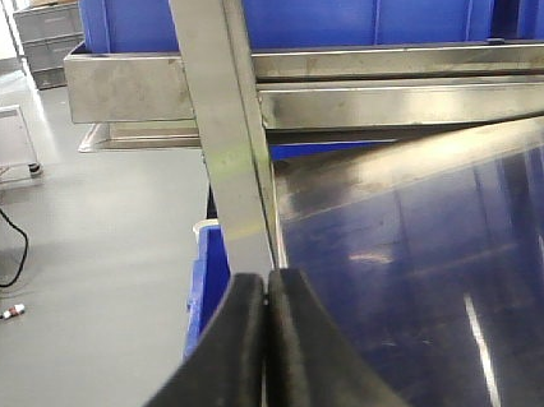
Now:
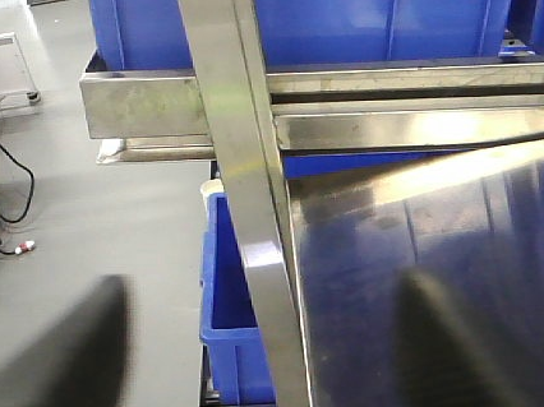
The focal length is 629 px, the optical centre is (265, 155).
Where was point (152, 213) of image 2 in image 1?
[147, 277]
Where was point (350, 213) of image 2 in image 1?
[336, 182]
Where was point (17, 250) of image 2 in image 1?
[5, 314]
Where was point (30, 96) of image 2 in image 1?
[31, 168]
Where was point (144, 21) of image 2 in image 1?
[132, 8]
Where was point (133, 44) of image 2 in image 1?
[120, 29]
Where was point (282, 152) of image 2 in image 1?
[267, 132]
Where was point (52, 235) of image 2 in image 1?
[43, 299]
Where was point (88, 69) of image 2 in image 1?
[74, 52]
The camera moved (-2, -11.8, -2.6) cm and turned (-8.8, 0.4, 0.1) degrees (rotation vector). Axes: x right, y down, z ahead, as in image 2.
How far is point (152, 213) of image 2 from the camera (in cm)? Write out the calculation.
Same point in image 1: (147, 277)
Lens distortion: small
Without the rotation = (147, 277) rotated by (8.8, -0.4, -0.1) degrees = (145, 179)
Disparity in y = 179 − 213 = -34 px
Pixels from centre = 179 − 155 = 24 px
Depth = (focal length × move down − pixels from centre × move ahead) ÷ disparity = (629 × (-11.8) − 24 × (-2.6)) ÷ (-34) = (-7422.2 − (-62.4)) ÷ (-34) = -7359.8 ÷ (-34) = 216.5 cm
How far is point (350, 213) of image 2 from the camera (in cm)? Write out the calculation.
Same point in image 1: (336, 182)
Lens distortion: small
Without the rotation = (336, 182) rotated by (8.8, -0.4, -0.1) degrees = (332, 85)
Disparity in y = 85 − 213 = -128 px
Pixels from centre = 85 − 155 = -70 px
Depth = (focal length × move down − pixels from centre × move ahead) ÷ disparity = (629 × (-11.8) − (-70) × (-2.6)) ÷ (-128) = (-7422.2 − 182) ÷ (-128) = -7604.2 ÷ (-128) = 59.4 cm
